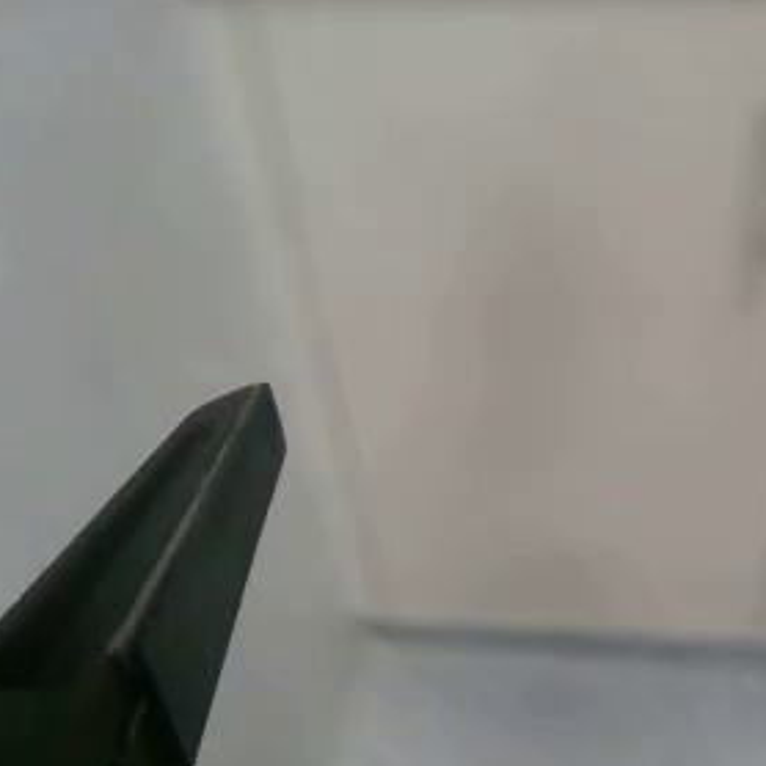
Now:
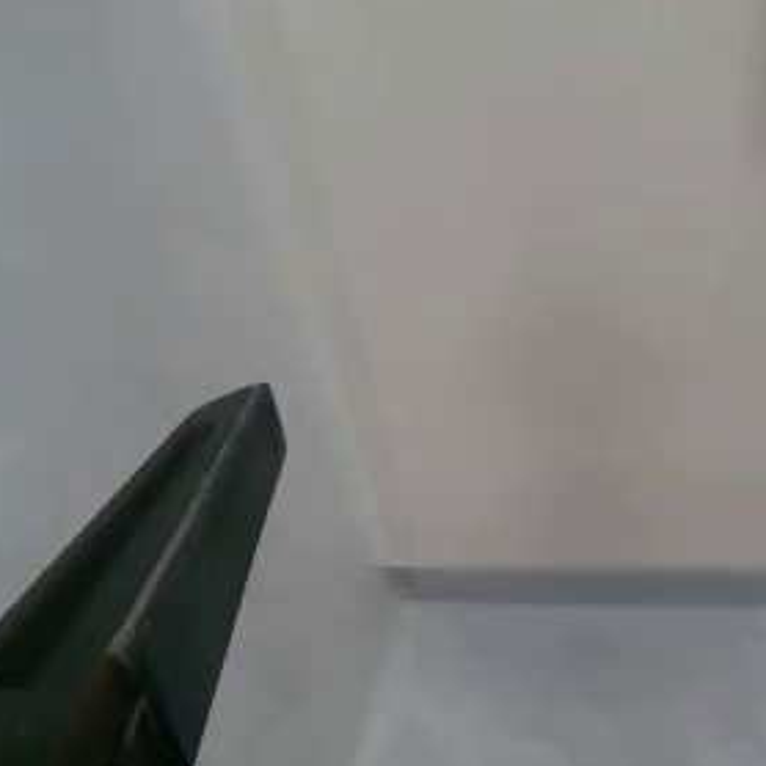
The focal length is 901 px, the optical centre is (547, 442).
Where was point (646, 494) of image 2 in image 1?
[611, 574]
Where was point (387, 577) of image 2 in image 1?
[362, 625]
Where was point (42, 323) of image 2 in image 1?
[76, 485]
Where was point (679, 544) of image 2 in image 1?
[639, 617]
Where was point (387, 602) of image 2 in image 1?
[362, 650]
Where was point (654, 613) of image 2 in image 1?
[612, 668]
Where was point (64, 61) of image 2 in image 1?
[101, 237]
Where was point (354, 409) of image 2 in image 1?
[342, 489]
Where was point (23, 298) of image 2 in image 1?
[61, 468]
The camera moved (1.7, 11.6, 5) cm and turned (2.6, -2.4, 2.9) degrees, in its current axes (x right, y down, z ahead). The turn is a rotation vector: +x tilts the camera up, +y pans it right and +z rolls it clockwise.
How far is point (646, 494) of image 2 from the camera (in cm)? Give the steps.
In image 1: (611, 574)
Lens distortion: small
Corrected for the turn = (611, 574) rotated by (-2.6, 2.4, -2.9) degrees = (657, 612)
Disparity in y = 612 - 494 = 118 px
Pixels from centre = 612 - 442 = 170 px
Depth = (focal length × move down - pixels from centre × move ahead) / disparity = (901 × 11.6 - 170 × 5) / 118 = (10451.6 - 850) / 118 = 9601.6 / 118 = 81.4 cm
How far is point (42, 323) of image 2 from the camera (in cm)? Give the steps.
In image 1: (76, 485)
Lens distortion: small
Corrected for the turn = (76, 485) rotated by (-2.6, 2.4, -2.9) degrees = (125, 547)
Disparity in y = 547 - 323 = 224 px
Pixels from centre = 547 - 442 = 105 px
Depth = (focal length × move down - pixels from centre × move ahead) / disparity = (901 × 11.6 - 105 × 5) / 224 = (10451.6 - 525) / 224 = 9926.6 / 224 = 44.3 cm
